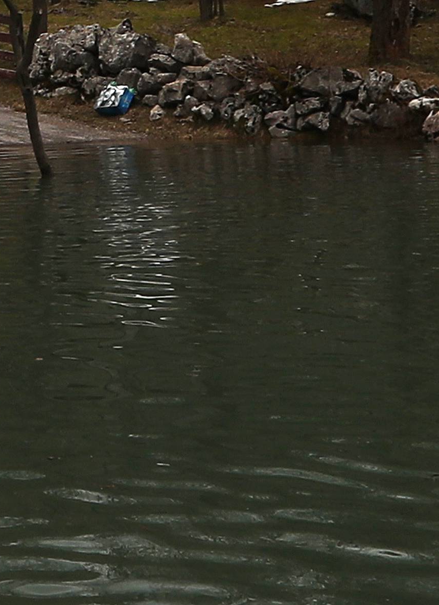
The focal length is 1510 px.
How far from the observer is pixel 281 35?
32.9m

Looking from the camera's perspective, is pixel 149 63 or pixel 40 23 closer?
pixel 40 23

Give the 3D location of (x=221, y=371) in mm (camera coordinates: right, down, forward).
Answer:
(9, 383, 8422)

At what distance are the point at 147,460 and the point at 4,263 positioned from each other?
6.67m

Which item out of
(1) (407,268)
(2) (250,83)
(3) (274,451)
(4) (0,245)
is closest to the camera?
(3) (274,451)

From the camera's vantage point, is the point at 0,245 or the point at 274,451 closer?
the point at 274,451

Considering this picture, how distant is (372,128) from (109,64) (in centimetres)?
717

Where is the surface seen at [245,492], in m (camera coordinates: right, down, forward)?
(0.10, 0.75, 6.06)

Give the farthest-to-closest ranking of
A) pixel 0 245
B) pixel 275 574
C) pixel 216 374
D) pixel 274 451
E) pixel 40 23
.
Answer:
1. pixel 40 23
2. pixel 0 245
3. pixel 216 374
4. pixel 274 451
5. pixel 275 574

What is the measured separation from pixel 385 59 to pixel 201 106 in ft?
12.6

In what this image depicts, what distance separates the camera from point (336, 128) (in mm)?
28025

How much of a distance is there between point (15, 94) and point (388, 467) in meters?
27.8

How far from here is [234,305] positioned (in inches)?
416

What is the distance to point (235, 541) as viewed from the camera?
543cm

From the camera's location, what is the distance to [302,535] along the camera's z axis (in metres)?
5.47

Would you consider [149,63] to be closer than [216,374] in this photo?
No

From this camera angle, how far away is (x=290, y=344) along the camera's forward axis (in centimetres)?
907

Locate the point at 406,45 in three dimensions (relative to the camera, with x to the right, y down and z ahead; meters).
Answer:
(3.79, -5.21, 30.35)

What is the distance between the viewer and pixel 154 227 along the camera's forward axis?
15136 millimetres

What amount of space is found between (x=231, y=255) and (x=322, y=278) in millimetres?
1674

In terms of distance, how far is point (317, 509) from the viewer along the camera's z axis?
578cm

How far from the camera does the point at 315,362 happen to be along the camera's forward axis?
855 centimetres

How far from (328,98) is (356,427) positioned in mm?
21772
